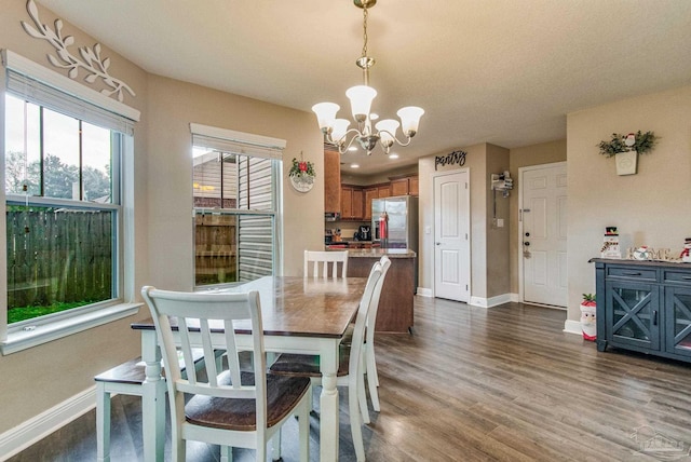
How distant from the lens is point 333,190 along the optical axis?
4.11 m

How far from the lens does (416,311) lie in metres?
4.72

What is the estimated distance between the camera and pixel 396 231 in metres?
5.91

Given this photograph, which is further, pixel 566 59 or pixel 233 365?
pixel 566 59

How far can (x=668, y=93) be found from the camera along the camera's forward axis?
10.2 feet

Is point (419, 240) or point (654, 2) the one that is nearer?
point (654, 2)

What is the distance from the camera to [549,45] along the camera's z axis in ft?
7.71

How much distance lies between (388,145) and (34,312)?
8.24 ft

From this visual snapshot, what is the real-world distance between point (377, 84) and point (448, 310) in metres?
3.21

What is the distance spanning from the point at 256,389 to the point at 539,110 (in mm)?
3903

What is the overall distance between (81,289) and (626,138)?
4.81m

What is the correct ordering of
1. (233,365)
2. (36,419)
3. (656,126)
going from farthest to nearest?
(656,126), (36,419), (233,365)

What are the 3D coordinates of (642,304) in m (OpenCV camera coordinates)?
(2.59, 0.64, 2.95)

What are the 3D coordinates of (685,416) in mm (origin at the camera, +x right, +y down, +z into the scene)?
(2089, 1139, 2082)

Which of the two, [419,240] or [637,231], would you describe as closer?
[637,231]

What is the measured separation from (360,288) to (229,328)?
4.34 feet

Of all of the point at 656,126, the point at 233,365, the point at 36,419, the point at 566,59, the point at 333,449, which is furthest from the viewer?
the point at 656,126

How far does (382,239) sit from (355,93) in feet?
14.0

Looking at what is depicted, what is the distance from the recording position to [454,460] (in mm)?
1700

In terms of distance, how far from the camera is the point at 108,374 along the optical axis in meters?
1.55

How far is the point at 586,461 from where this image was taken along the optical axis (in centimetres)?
167

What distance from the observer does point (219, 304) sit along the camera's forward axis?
107 centimetres

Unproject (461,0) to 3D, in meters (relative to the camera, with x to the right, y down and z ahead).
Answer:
(0.65, -1.29, 1.89)
